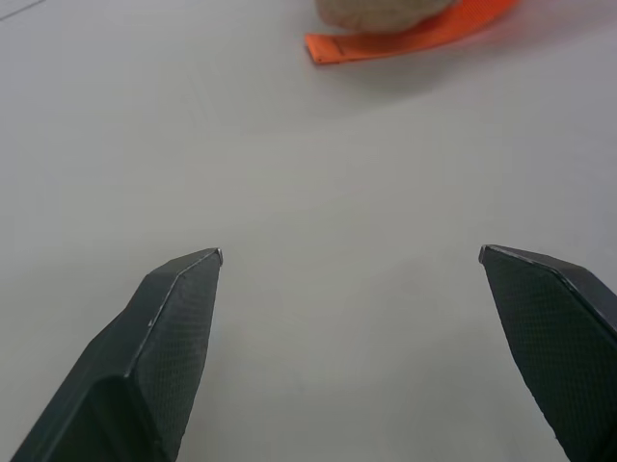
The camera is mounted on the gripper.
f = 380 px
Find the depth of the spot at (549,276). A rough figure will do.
Depth: 72 mm.
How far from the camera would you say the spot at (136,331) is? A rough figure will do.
61 mm.
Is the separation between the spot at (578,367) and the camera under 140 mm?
yes
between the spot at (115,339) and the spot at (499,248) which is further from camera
The spot at (499,248) lies farther out.
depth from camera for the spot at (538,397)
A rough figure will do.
It's 77 mm away.
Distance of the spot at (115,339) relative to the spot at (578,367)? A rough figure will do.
Looks like 78 mm.
